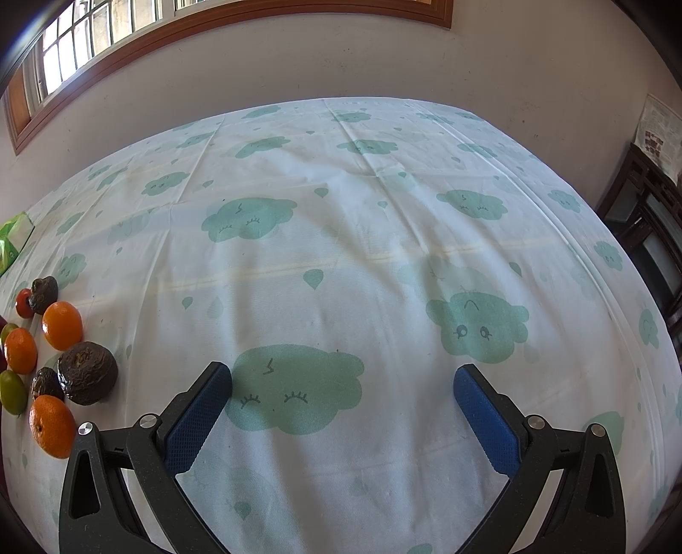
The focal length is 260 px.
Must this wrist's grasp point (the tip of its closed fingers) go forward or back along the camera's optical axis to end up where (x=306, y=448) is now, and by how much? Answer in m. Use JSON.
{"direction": "back", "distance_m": 0.037}

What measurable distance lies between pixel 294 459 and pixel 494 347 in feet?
0.365

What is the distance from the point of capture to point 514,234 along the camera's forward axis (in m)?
0.174

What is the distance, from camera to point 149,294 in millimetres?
136

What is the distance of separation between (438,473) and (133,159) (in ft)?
1.736

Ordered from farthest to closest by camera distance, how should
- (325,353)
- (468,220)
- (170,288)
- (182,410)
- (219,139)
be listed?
(219,139) → (468,220) → (170,288) → (325,353) → (182,410)

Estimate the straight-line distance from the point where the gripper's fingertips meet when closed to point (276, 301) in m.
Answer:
0.047

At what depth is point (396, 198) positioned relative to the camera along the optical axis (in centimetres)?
19.2

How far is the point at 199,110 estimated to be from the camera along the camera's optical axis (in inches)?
19.70

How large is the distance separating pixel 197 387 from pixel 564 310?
214 millimetres

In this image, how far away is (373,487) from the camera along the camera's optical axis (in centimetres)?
8.3

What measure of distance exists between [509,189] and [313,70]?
22.97 inches

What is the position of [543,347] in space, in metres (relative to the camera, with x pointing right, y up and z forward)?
(0.118, -0.035, 0.118)

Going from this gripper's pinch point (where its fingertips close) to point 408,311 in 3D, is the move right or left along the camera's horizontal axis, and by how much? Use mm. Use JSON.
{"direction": "right", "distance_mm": 33}

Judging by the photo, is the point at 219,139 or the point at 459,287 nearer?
the point at 459,287

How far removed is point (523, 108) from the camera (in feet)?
1.960

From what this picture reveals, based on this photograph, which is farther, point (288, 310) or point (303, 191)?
point (303, 191)

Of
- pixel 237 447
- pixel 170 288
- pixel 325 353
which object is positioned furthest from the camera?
pixel 170 288

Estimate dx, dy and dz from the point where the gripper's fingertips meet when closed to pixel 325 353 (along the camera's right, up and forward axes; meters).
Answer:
(-0.009, 0.007, -0.011)

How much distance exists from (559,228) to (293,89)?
0.661 m

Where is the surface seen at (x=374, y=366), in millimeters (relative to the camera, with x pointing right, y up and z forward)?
(15, -35, 115)

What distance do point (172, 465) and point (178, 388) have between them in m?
0.060

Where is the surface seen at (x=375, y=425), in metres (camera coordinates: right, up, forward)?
(0.014, -0.058, 0.099)

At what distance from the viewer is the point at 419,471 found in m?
0.086

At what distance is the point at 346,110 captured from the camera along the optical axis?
34.9cm

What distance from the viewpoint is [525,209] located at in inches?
7.84
